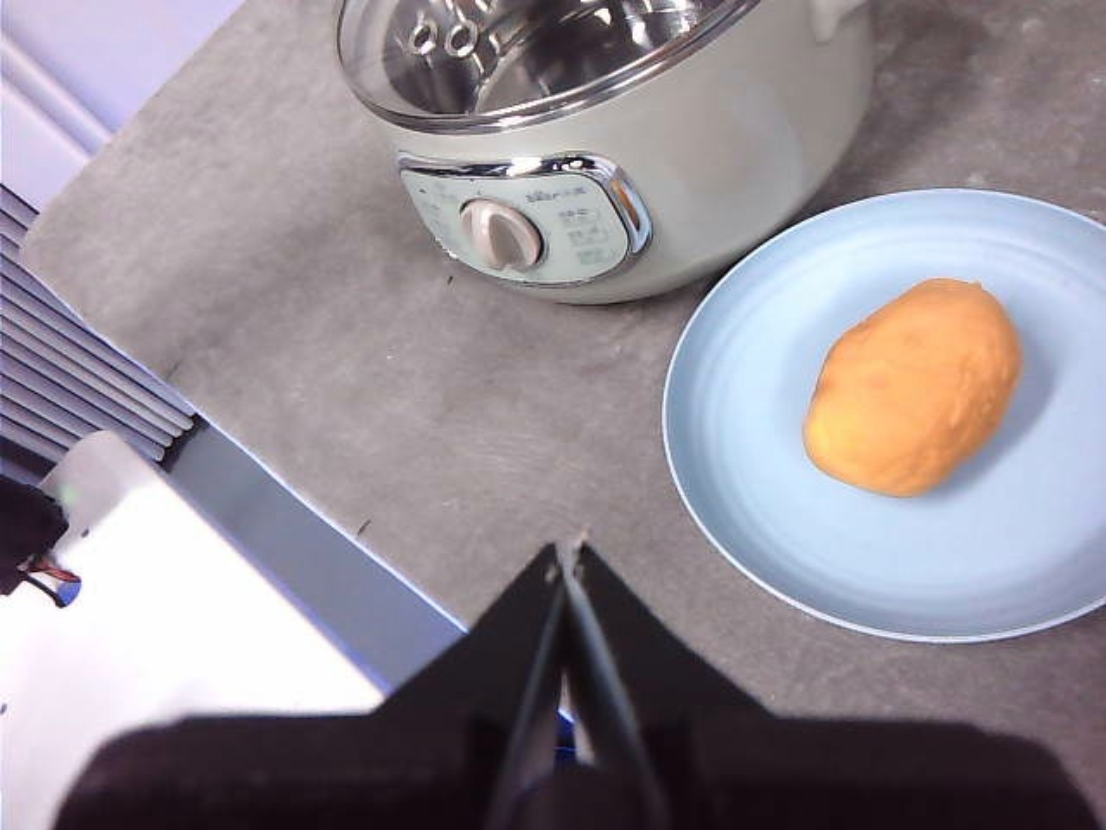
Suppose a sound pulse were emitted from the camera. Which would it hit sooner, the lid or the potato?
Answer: the potato
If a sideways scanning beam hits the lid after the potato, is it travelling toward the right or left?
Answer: left
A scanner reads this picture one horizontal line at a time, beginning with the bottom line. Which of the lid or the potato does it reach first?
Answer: the potato
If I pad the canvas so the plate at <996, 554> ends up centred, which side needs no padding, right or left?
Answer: left
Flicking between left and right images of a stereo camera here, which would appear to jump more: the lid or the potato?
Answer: the potato
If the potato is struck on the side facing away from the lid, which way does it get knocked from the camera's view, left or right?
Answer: left
